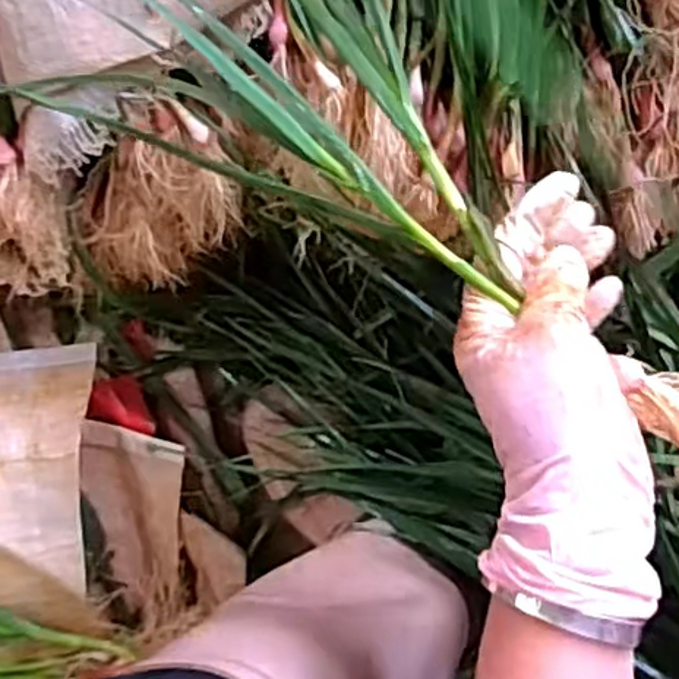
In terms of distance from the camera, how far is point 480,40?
494 mm

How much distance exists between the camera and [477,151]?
1.669 ft

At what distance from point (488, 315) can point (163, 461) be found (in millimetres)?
388

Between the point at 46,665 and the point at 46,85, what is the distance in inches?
17.47

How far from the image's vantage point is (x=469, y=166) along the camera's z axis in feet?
1.68

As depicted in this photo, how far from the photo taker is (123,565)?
0.74m

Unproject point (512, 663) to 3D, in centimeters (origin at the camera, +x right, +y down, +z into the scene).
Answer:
(6.3, 11.4, 33.5)

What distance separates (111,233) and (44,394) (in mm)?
157

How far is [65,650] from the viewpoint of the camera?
2.361 feet

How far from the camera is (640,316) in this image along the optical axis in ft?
1.88

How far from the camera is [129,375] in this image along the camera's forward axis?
0.73 meters

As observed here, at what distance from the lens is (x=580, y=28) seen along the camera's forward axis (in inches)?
20.09

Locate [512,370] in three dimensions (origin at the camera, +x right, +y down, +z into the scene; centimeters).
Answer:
(6.8, 1.1, 35.0)

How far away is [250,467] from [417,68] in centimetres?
34.4

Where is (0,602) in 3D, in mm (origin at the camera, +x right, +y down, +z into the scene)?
(-252, 192, 704)

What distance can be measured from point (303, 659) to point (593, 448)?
0.645 feet

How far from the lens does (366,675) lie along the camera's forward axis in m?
0.47

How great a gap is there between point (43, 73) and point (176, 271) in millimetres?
174
